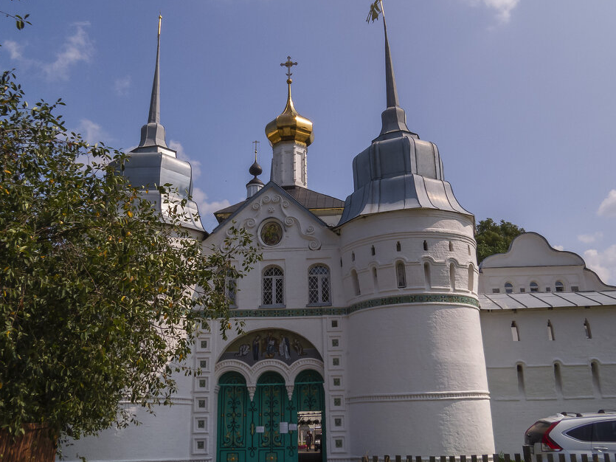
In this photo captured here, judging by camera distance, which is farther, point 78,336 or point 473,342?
point 473,342

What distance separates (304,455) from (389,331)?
21.0 ft

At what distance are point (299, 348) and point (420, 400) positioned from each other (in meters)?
3.92

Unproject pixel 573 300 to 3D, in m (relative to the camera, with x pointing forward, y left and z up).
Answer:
(18.50, -8.04, -2.11)

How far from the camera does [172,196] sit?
1806 cm

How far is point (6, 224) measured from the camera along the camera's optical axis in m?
6.01

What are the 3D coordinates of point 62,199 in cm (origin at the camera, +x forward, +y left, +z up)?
(656, 266, 34)

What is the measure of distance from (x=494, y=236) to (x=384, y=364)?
823 inches

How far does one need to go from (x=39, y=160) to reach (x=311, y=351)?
1233cm

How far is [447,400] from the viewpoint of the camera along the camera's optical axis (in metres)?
16.0

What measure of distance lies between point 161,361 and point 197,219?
37.0 feet

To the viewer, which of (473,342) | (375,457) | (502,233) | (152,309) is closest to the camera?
(152,309)

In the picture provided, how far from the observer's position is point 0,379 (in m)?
5.72

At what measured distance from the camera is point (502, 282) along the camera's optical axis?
1071 inches

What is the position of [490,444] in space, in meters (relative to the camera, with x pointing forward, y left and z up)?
(16.17, -4.81, -5.64)

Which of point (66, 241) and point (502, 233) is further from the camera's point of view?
point (502, 233)

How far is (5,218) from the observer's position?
6.20m

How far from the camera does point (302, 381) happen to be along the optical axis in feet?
59.0

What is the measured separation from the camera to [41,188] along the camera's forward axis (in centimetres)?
690

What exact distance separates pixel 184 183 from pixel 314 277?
5129mm

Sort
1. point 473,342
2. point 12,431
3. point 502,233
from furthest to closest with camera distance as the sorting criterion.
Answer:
point 502,233, point 473,342, point 12,431

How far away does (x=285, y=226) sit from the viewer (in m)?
19.1

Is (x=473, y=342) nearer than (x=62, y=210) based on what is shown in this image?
No
